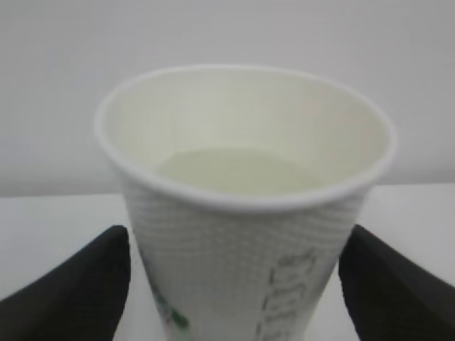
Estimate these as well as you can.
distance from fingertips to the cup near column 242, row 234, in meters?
0.049 meters
